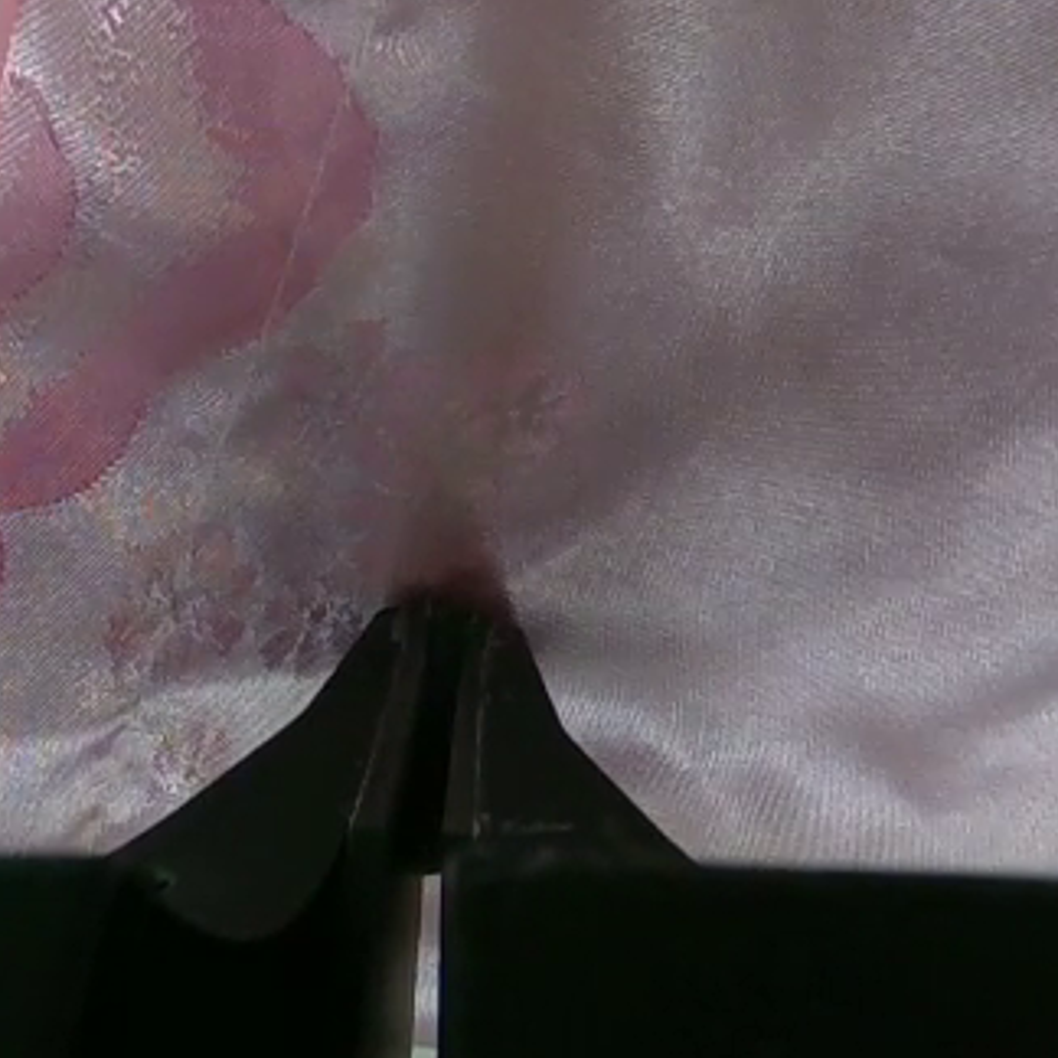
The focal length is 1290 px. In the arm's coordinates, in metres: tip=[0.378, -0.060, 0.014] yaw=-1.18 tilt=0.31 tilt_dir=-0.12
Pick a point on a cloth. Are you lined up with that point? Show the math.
Cloth: pixel (821, 233)
Where the gripper would land: (440, 648)
Offset right in the picture ≈ 0.036 m
Offset up in the picture ≈ 0.052 m
Picture right, in the arm's axes = (cos(yaw), sin(yaw)) = (cos(-1.18), sin(-1.18)) = (0.381, -0.925)
Picture up, in the arm's axes = (-sin(yaw), cos(yaw)) = (0.925, 0.381)
Move = offset right * picture right + offset up * picture up = 0.036 * (0.381, -0.925) + 0.052 * (0.925, 0.381) = (0.062, -0.013) m
Target = tip + move = (0.378, -0.060) + (0.062, -0.013) = (0.440, -0.073) m
Distance to move = sqrt(0.062^2 + (-0.013)^2) = 0.063 m
Lined up (within 0.02 m)? 0.063 >= 0.02, so no
